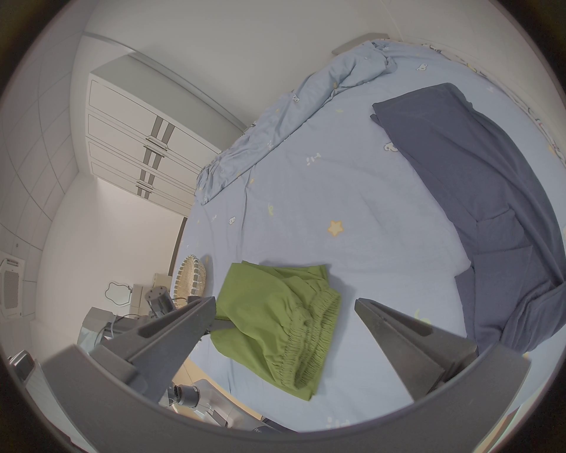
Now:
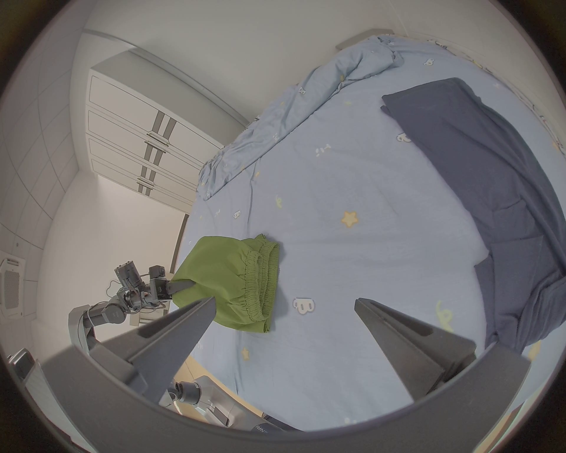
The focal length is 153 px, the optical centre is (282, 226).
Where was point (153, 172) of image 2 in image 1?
[152, 175]
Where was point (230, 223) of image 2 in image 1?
[225, 228]
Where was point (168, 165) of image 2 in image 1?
[167, 169]
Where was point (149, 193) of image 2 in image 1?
[148, 196]
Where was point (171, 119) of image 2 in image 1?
[169, 124]
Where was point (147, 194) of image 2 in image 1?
[146, 197]
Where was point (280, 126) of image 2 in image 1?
[274, 134]
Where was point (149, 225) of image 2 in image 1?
[147, 227]
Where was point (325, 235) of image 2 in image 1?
[312, 243]
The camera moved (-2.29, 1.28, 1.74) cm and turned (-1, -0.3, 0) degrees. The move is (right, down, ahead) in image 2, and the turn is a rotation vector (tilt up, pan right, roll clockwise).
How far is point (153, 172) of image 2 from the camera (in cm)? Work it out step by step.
Match in image 1: (152, 175)
Lens distortion: too large to triangulate
Depth by eye ≈ 140.0 cm
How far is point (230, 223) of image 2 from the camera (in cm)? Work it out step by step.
Match in image 1: (225, 228)
Lens distortion: small
Corrected for the turn = (225, 228) rotated by (1, 0.3, 0) degrees = (226, 225)
Parallax in x = 226 − 230 = -4 px, too small to triangulate
Depth by eye ≈ 62.6 cm
